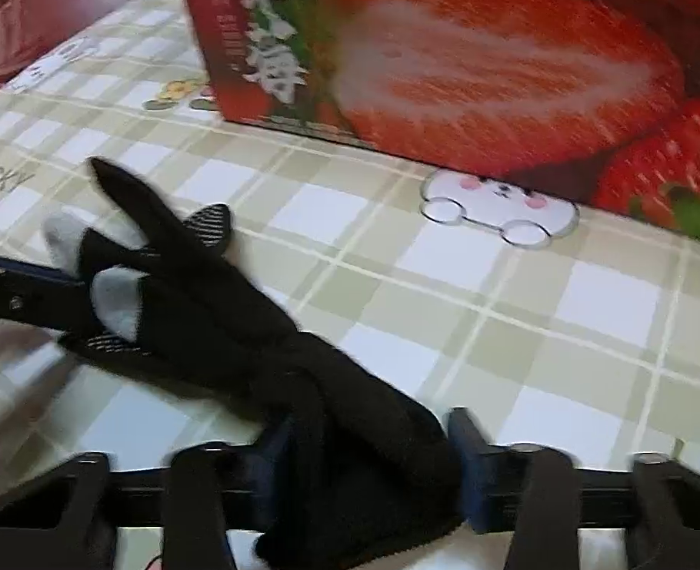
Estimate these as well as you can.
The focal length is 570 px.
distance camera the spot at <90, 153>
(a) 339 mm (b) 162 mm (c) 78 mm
(a)
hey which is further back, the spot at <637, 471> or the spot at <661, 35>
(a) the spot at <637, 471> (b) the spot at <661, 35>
(b)
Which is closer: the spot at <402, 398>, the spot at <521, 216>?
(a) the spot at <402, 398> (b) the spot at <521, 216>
(a)
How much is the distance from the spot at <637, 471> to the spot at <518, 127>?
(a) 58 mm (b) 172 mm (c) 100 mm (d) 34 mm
(b)
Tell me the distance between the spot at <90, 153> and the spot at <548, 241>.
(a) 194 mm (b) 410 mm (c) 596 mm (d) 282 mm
(d)
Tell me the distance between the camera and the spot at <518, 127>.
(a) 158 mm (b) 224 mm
(b)
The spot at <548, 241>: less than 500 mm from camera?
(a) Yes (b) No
(a)
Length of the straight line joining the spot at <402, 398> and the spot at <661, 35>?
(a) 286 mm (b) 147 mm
(b)
